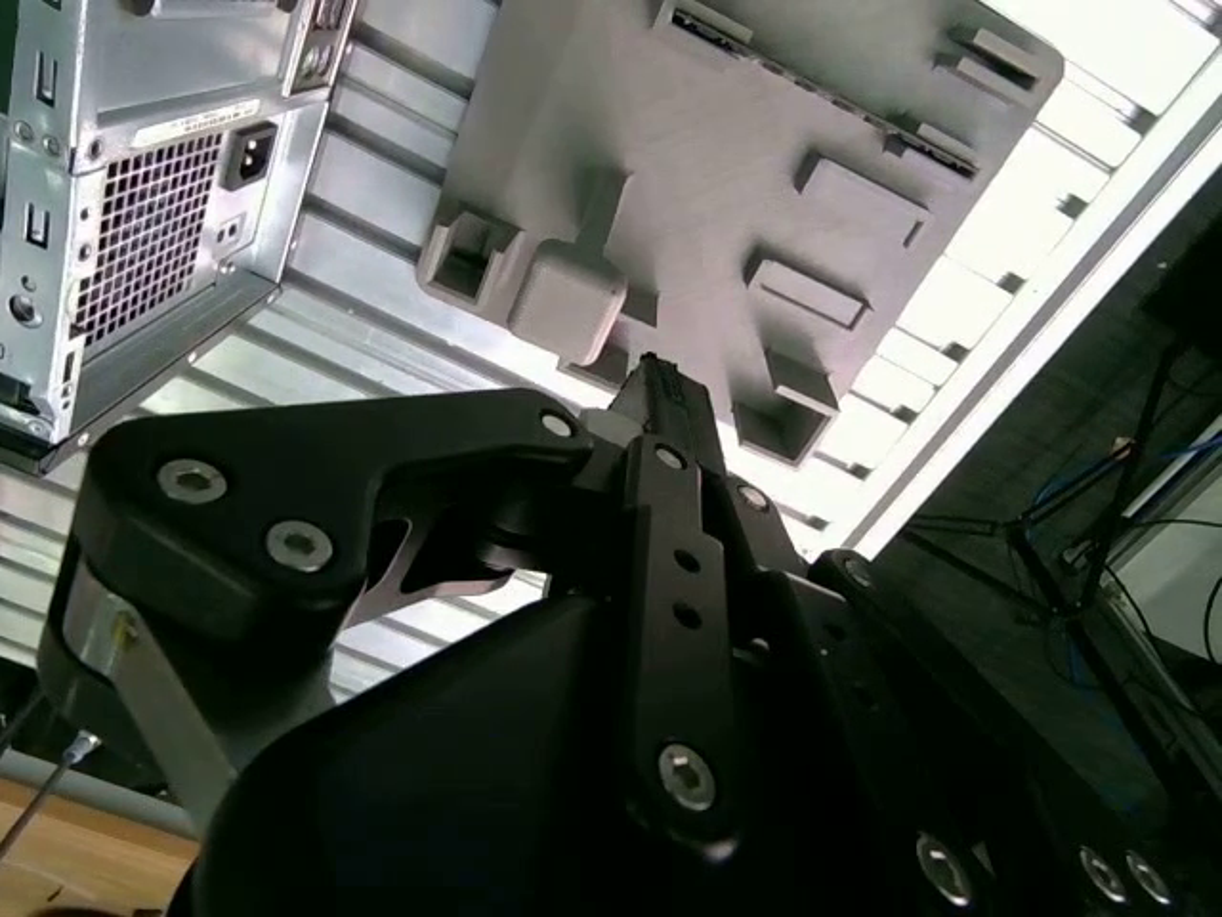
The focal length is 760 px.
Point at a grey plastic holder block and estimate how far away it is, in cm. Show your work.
Pixel: (783, 218)
Edge pixels: (483, 59), (938, 257)
Size in the image = sqrt((938 - 483)**2 + (257 - 59)**2) = 496 px
True size ~ 21.6 cm
Distance from the camera = focal length * true size / size in the image = 760 * 21.6 / 496 = 33.1 cm
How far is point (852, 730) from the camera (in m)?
0.076
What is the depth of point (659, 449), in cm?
12.3
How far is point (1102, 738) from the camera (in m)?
1.660
